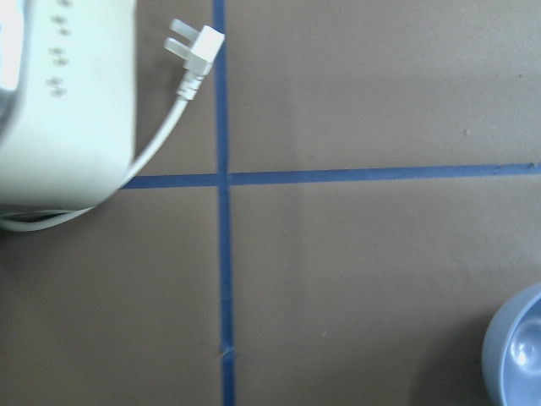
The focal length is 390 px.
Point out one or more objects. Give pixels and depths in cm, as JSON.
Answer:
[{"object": "loose white plug", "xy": [196, 51], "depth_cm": 28.6}]

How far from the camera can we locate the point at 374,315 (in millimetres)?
320

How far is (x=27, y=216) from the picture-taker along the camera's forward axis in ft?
0.952

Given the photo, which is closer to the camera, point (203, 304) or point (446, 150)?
point (203, 304)

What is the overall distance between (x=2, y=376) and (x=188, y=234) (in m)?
0.172

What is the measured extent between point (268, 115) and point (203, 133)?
5.5cm

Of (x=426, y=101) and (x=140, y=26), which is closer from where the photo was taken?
(x=140, y=26)

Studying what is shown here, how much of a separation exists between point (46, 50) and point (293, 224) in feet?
0.685

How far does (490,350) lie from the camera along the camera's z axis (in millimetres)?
293

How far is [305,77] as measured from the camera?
1.064ft

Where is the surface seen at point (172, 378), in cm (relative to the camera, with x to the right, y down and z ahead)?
(-7.5, 13.3, 30.2)

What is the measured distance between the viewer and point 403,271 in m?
0.324

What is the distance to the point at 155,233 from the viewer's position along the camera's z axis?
30.7 cm

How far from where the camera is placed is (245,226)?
314mm

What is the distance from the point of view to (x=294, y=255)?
12.46 inches

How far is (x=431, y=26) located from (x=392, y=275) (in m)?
0.214

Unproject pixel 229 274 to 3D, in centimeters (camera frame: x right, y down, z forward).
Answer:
(-3.3, 5.5, 31.1)
